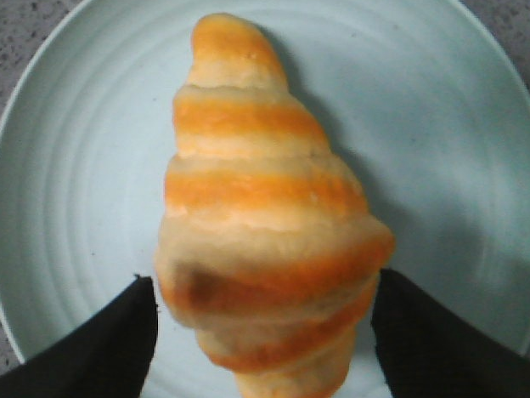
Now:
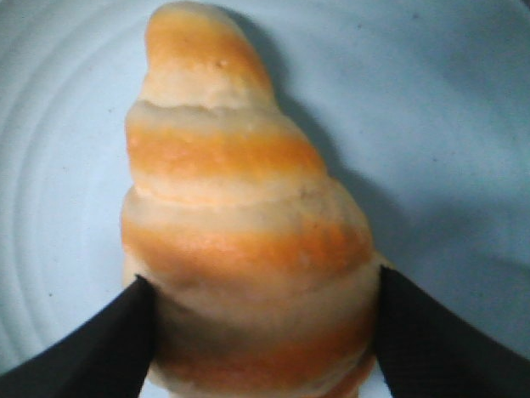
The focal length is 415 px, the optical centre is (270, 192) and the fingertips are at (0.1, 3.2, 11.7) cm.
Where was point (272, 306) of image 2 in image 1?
[288, 232]
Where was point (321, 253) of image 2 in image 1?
[326, 195]
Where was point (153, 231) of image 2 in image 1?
[197, 177]
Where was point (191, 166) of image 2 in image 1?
[229, 126]
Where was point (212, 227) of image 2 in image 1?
[245, 171]
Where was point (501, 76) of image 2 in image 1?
[461, 71]
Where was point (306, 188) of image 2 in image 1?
[314, 151]
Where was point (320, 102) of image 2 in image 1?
[323, 94]
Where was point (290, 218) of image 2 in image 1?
[304, 168]
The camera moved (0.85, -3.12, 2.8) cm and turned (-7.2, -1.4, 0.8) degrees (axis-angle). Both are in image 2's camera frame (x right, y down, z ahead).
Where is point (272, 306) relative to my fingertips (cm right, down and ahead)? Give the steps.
Match in image 1: (288, 232)
Lens distortion: small
Without the rotation = (288, 232) rotated by (7.2, 1.4, -0.8) degrees = (298, 179)
Parallax in y = 179 − 306 = -127 px
Pixels from centre = 179 − 192 = -13 px
Depth = (focal length × move down − pixels from centre × move ahead) ÷ parallax = (415 × (-3.12) − (-13) × 2.8) ÷ (-127) = (-1294.8 − (-36.4)) ÷ (-127) = -1258.4 ÷ (-127) = 9.9 cm
Right of the camera = (x − centre x) × depth ÷ focal length = (272 − 270) × 9.9 ÷ 415 = 0.0 cm
Down from the camera = (y − centre y) × depth ÷ focal length = (306 − 192) × 9.9 ÷ 415 = 2.7 cm
From the fingertips = (right, down, depth) − fingertips = (0.0, 2.7, 9.9) − (0.1, 3.2, 11.7) = (-0.1, -0.5, -1.8) cm
Between the fingers? maybe
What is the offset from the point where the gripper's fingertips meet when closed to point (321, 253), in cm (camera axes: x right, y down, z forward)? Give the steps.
Match in image 1: (326, 195)
Lens distortion: small
Without the rotation = (326, 195) rotated by (7.2, 1.4, -0.8) degrees = (336, 142)
Parallax in y = 142 − 253 = -111 px
Pixels from centre = 142 − 192 = -50 px
Depth = (focal length × move down − pixels from centre × move ahead) ÷ parallax = (415 × (-3.12) − (-50) × 2.8) ÷ (-111) = (-1294.8 − (-140)) ÷ (-111) = -1154.8 ÷ (-111) = 10.4 cm
Right of the camera = (x − centre x) × depth ÷ focal length = (321 − 270) × 10.4 ÷ 415 = 1.3 cm
Down from the camera = (y − centre y) × depth ÷ focal length = (253 − 192) × 10.4 ÷ 415 = 1.5 cm
From the fingertips = (right, down, depth) − fingertips = (1.3, 1.5, 10.4) − (0.1, 3.2, 11.7) = (1.2, -1.7, -1.3) cm
Between the fingers? no
